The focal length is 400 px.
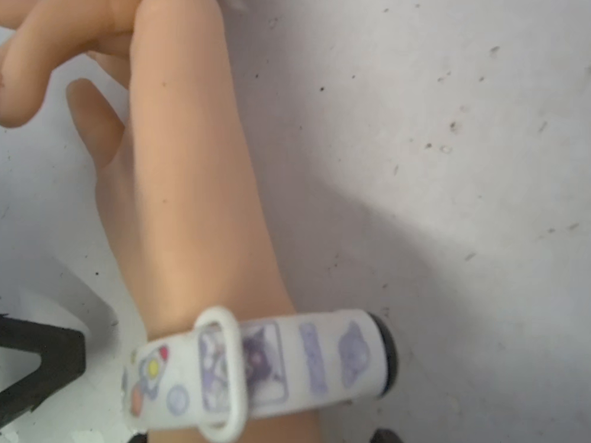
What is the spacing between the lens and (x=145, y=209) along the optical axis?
0.096 meters

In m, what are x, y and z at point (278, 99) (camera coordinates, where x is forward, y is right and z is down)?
(0.149, -0.007, -0.042)

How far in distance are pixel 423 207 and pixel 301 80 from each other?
62mm

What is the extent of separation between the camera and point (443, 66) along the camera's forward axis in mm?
130

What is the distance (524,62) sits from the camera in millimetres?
122

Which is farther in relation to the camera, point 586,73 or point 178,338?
point 586,73

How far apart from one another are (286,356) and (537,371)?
70 millimetres

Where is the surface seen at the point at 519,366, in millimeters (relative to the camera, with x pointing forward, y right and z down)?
(107, 56, 35)

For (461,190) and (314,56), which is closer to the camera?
(461,190)

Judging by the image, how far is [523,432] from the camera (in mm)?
103

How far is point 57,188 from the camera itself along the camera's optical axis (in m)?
0.186

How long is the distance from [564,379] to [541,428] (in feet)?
0.041

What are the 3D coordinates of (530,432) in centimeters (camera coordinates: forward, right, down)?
(10.3, 5.7, 4.9)

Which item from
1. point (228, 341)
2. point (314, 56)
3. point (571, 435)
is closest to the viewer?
point (228, 341)

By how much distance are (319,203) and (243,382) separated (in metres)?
0.072

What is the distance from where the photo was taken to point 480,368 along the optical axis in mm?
109

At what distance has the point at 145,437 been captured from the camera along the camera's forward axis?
8.6 centimetres

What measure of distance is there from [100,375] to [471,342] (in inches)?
5.32

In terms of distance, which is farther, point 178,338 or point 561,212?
point 561,212

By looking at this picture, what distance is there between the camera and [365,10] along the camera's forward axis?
0.144 meters

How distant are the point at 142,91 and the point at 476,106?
0.096 m

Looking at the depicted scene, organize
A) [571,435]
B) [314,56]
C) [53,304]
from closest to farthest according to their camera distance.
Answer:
[571,435], [314,56], [53,304]

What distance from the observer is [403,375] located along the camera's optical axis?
11.5 centimetres
